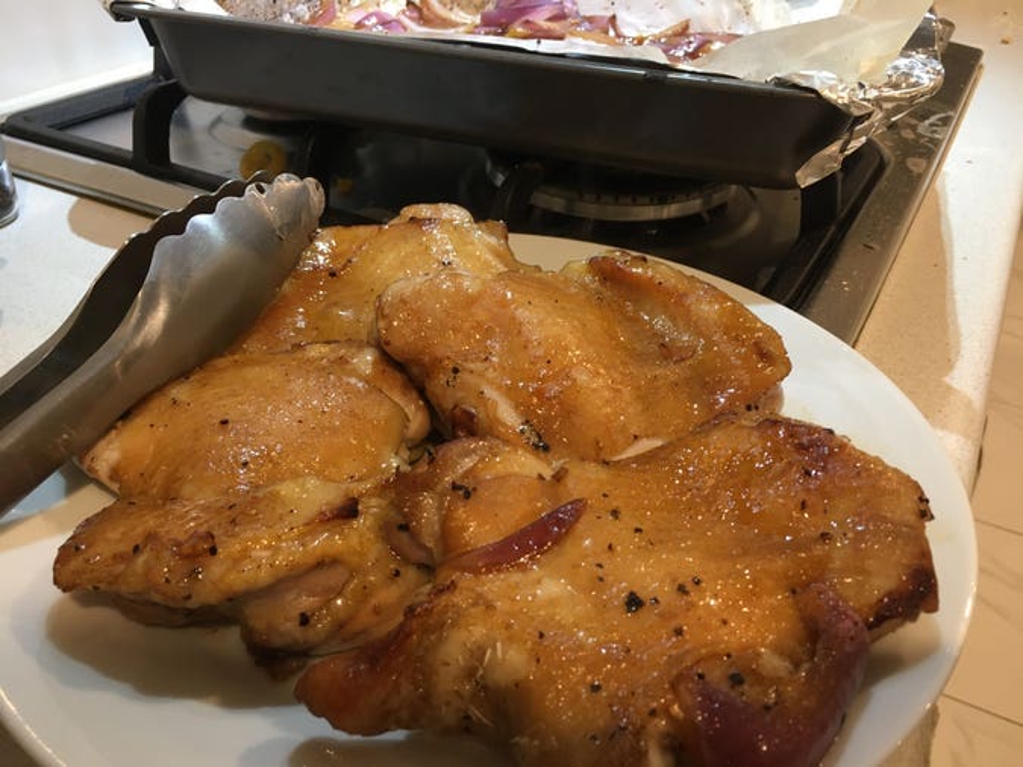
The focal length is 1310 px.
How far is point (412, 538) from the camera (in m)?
0.34
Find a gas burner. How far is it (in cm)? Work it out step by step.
Pixel: (605, 191)
Opposite edges: (487, 173), (723, 203)
Apparent size = √((723 − 487)² + (203 − 173)²) = 238 px
Actual size ≈ 9.5 cm
Distance from the camera = focal length × actual size ÷ apparent size = 1310 × 9.5 ÷ 238 = 52.3 cm
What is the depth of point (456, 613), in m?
0.32
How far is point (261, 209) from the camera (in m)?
0.42
